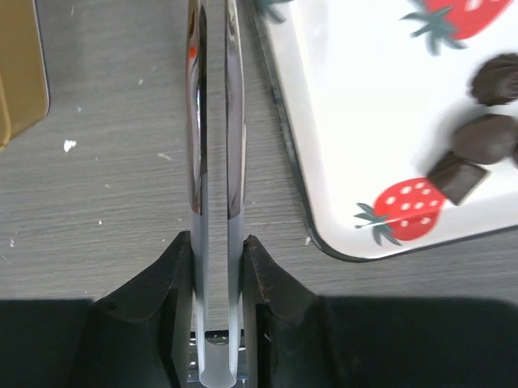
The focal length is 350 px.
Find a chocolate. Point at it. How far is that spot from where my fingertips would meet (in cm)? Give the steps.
Where the fingertips would meet: pixel (216, 241), depth ≈ 14.9 cm
Chocolate: pixel (501, 82), depth ≈ 19.1 cm
Ahead = object depth - fingertip depth = 19.1 - 14.9 = 4.2 cm
Right of the fingertips ≈ 15.6 cm
Down from the fingertips ≈ -8.2 cm
Distance = √(ahead² + right² + down²) = √(4.2² + 15.6² + (-8.2)²) = 18.1 cm
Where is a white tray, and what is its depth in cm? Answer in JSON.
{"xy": [377, 99], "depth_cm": 21.2}
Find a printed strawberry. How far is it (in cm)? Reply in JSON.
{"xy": [403, 214], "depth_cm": 25.0}
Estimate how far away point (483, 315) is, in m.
0.033
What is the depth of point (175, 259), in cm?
11.0
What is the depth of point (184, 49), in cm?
20.4
